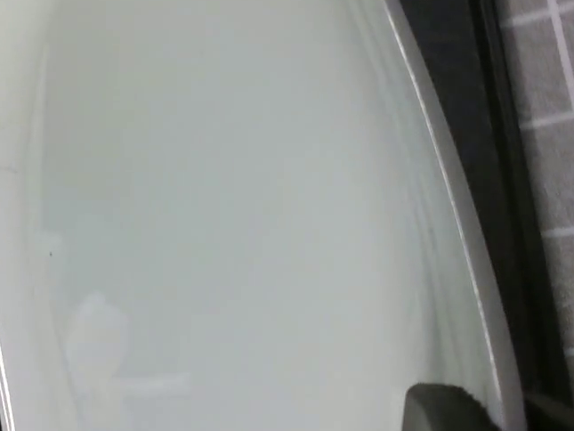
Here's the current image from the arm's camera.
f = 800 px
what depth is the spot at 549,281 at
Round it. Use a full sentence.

The camera is separated from the spot at 549,281 by 34 cm.

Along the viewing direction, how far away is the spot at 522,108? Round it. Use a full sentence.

The camera sees the spot at 522,108 at a depth of 36 cm.

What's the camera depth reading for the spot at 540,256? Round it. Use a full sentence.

The spot at 540,256 lies at roughly 34 cm from the camera.

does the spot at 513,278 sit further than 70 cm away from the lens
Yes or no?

No.

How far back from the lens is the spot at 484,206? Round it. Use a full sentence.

The estimated depth of the spot at 484,206 from the camera is 35 cm.

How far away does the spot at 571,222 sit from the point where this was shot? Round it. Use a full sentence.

The estimated depth of the spot at 571,222 from the camera is 34 cm.

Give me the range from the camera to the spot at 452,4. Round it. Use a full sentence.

The camera sees the spot at 452,4 at a depth of 38 cm.

